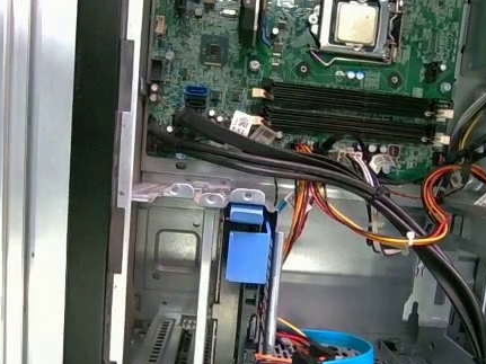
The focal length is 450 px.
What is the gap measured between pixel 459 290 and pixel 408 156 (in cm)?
13.2

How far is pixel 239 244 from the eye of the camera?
225mm

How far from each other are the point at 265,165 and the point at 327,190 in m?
0.107

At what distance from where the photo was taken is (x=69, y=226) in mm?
205

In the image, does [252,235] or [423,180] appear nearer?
[252,235]

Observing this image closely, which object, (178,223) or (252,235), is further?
(178,223)

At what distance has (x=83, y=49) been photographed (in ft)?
0.663

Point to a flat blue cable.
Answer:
(355, 359)

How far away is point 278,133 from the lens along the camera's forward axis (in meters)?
0.357

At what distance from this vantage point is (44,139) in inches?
14.77

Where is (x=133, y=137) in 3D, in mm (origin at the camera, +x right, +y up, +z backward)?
(-51, 20, -212)

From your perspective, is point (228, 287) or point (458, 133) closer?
point (228, 287)

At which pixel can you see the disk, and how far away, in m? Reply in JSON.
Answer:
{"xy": [247, 242], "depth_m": 0.225}

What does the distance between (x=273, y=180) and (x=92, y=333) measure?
18.4cm

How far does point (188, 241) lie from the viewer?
38.0 centimetres

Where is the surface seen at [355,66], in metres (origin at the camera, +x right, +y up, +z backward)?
(0.091, 0.092, -0.366)

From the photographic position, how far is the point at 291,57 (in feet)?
1.190

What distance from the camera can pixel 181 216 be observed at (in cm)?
37.9

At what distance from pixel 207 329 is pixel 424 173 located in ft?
0.775
